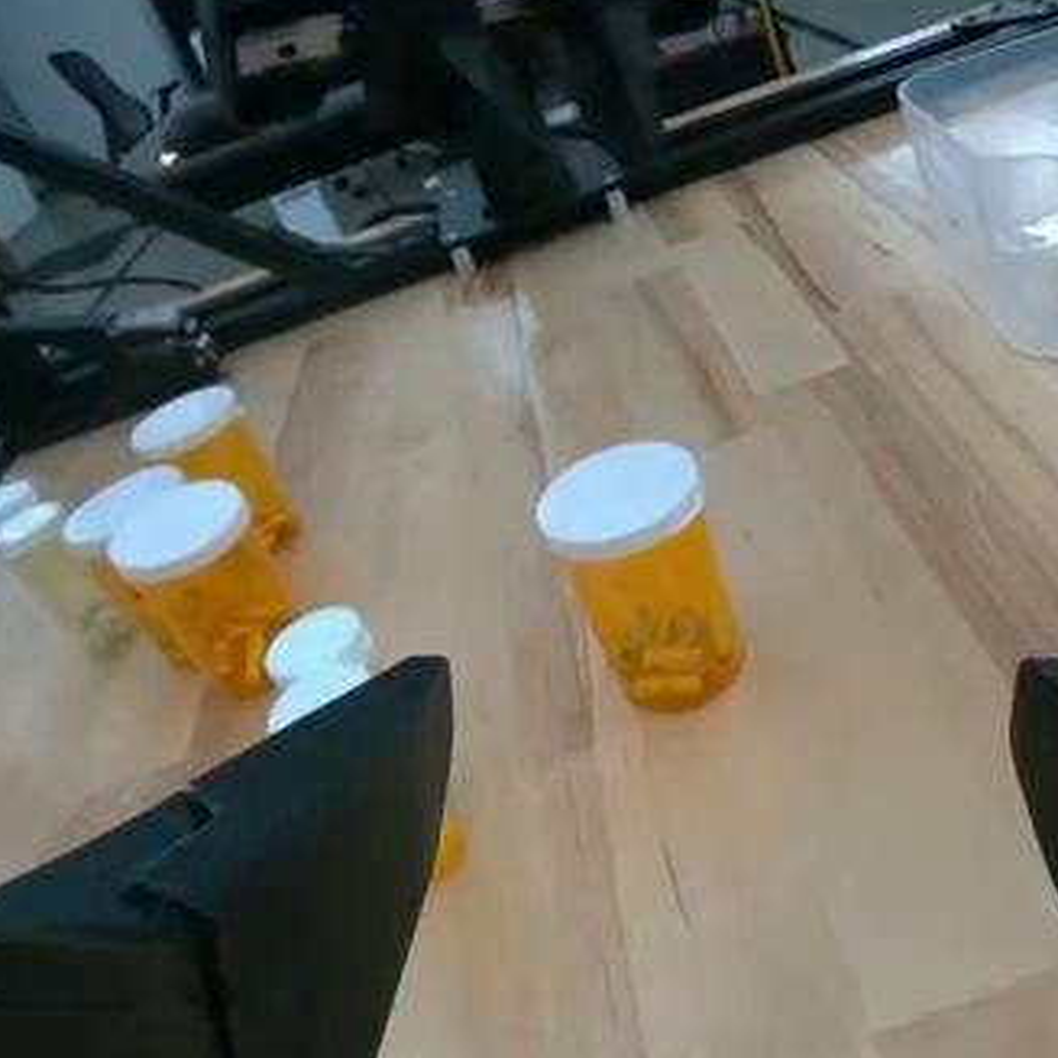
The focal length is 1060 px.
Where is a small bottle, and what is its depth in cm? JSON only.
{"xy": [318, 655], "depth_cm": 26.2}
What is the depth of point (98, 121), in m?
3.924
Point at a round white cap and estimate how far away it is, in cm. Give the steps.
Pixel: (95, 516)
Edge pixels: (72, 546), (161, 467)
Size in the image = √((161 - 72)² + (546 - 467)²) = 119 px
Real size ≈ 4.0 cm
Depth = focal length × real size / size in the image = 1060 × 4.0 / 119 = 35.6 cm
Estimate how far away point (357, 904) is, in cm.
8.0
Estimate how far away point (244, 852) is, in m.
0.065
